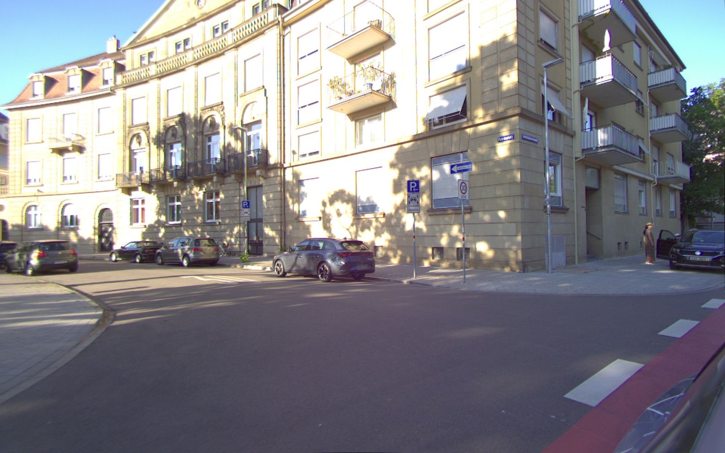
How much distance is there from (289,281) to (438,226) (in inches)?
264

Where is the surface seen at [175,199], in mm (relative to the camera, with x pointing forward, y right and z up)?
(29436, -14271, 1698)

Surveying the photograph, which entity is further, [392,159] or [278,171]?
[278,171]

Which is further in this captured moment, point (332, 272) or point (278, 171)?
point (278, 171)

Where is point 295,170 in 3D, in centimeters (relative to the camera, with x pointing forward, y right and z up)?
(2203, -364, 291)

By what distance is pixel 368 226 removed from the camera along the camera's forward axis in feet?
60.0

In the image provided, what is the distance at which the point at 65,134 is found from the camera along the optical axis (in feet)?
116

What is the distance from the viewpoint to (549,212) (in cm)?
1313

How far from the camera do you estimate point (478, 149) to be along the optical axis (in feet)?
46.5

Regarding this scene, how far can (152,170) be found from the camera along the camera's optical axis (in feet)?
98.6

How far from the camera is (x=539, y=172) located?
13.8 meters

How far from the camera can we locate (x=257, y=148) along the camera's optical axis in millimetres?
22799

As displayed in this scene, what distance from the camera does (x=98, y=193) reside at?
110ft

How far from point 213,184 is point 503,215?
20.3 metres

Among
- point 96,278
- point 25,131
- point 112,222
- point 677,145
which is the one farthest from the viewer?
point 25,131

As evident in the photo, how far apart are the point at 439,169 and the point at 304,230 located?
9.07 meters

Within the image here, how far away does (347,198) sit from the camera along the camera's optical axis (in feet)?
63.5

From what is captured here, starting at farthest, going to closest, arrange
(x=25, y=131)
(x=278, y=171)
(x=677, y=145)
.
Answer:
(x=25, y=131) > (x=677, y=145) > (x=278, y=171)

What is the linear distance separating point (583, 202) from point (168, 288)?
16.6 metres

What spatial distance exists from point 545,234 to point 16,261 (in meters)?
22.5

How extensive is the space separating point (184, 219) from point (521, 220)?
2418 centimetres

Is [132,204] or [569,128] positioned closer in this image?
[569,128]

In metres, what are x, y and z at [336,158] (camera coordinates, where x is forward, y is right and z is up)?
(19.86, -1.11, 3.23)
